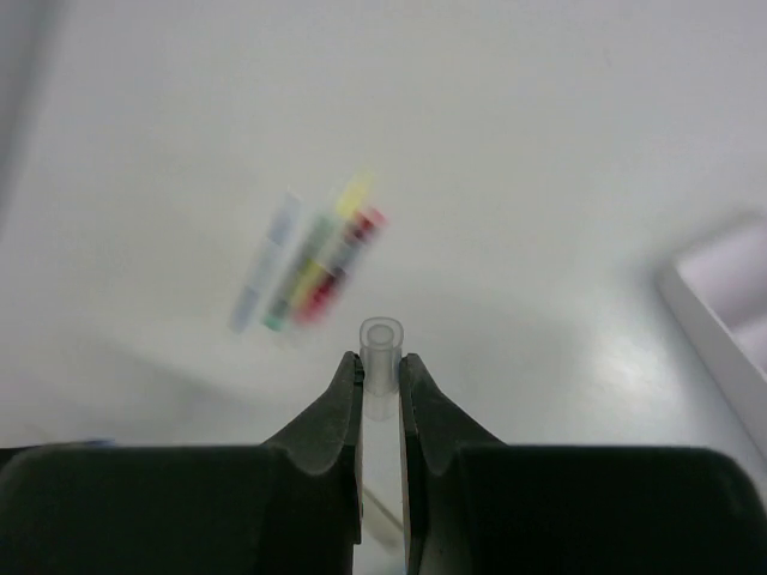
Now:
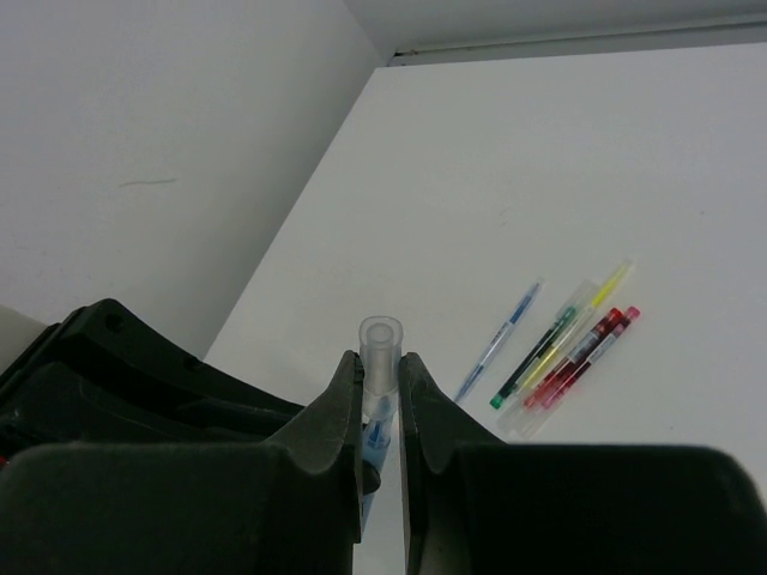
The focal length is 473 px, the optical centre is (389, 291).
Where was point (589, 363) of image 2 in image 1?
[344, 272]
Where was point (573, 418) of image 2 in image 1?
[338, 326]
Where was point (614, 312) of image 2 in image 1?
[358, 216]
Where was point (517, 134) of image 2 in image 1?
[257, 24]
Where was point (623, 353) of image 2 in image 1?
[373, 258]
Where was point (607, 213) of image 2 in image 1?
[349, 115]
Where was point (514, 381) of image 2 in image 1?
[284, 300]
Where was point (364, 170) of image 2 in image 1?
[101, 77]
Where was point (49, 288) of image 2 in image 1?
out of view
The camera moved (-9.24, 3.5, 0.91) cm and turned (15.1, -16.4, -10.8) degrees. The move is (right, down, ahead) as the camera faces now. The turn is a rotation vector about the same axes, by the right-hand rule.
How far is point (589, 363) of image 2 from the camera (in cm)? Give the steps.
In image 1: (344, 272)
Lens distortion: small
Corrected for the turn = (344, 272) rotated by (-15.1, 16.4, 10.8) degrees = (474, 404)
Parallax in x = 474 - 589 = -115 px
Pixels from centre = 474 - 389 = 85 px
Depth = (focal length * move right - pixels from centre * move ahead) / parallax = (473 * (-9.24) - 85 * 0.91) / (-115) = (-4370.52 - 77.35) / (-115) = -4447.87 / (-115) = 38.7 cm
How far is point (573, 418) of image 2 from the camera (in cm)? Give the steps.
In image 1: (338, 326)
Lens distortion: small
Corrected for the turn = (338, 326) rotated by (-15.1, 16.4, 10.8) degrees = (457, 460)
Parallax in x = 457 - 573 = -116 px
Pixels from centre = 457 - 389 = 68 px
Depth = (focal length * move right - pixels from centre * move ahead) / parallax = (473 * (-9.24) - 68 * 0.91) / (-116) = (-4370.52 - 61.88) / (-116) = -4432.4 / (-116) = 38.2 cm
